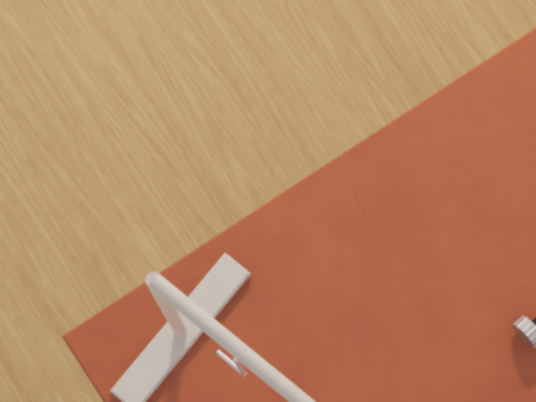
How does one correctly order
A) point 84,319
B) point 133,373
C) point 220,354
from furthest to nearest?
1. point 84,319
2. point 133,373
3. point 220,354

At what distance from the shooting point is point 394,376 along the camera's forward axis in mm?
1251

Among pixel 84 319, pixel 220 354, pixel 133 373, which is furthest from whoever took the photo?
pixel 84 319

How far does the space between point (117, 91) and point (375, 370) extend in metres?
0.819

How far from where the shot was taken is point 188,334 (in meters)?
1.245

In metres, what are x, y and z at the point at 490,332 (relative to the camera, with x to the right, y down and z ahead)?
(0.200, 0.119, 1.259)

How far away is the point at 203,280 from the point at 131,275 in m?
0.654

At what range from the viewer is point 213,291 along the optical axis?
1253 mm

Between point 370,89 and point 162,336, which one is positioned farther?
point 370,89

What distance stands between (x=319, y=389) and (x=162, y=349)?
14.4 cm

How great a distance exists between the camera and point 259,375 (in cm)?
92.0

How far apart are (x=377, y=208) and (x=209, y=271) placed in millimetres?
164

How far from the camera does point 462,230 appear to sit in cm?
127.7

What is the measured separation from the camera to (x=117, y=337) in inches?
49.47

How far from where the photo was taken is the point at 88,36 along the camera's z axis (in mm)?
1964

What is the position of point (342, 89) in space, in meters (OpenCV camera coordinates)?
(0.103, -0.156, 1.950)

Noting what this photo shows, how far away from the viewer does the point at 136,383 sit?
1237mm

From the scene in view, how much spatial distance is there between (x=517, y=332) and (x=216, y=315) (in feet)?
0.886

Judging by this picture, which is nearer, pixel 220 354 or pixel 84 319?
pixel 220 354

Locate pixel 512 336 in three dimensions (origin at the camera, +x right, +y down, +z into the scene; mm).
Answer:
(219, 122, 1258)

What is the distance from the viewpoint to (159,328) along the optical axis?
1258 mm

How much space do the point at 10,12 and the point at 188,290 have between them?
2.747 feet
